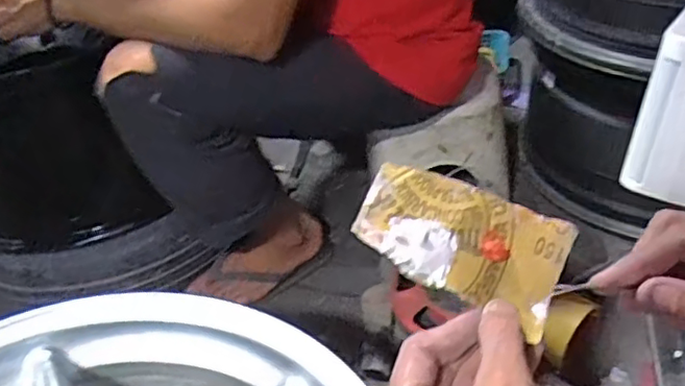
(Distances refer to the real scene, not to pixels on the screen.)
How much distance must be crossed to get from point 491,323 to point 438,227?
0.198ft

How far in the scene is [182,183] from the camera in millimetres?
805

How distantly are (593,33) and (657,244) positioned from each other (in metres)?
0.63

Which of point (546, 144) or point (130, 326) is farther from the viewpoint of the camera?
point (546, 144)

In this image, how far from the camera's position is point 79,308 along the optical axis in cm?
54.2

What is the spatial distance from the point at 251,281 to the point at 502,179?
426 millimetres

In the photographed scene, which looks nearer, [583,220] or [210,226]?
[210,226]

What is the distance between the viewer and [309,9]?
769 millimetres

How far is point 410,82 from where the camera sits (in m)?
0.85

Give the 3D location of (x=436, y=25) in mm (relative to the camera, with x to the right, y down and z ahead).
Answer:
(120, -214, 814)

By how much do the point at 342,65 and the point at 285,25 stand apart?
143mm

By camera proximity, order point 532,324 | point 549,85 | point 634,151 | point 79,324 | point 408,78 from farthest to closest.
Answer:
point 549,85 > point 408,78 > point 634,151 > point 79,324 > point 532,324

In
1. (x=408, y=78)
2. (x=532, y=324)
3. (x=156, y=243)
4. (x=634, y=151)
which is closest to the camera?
(x=532, y=324)

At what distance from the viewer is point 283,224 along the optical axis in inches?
39.01

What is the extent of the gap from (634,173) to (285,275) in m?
0.56

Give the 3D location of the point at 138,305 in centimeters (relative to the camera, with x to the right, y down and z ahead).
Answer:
(-17.7, 9.7, 55.6)

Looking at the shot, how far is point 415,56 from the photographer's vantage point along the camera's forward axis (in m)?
0.83

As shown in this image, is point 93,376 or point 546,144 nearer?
point 93,376

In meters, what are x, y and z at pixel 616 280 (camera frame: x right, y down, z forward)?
(0.145, 0.046, 0.338)

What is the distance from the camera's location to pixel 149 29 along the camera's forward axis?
0.72 meters

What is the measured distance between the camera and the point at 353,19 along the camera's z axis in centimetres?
77.5

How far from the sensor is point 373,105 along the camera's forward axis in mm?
906

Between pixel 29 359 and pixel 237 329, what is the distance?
6.64 inches
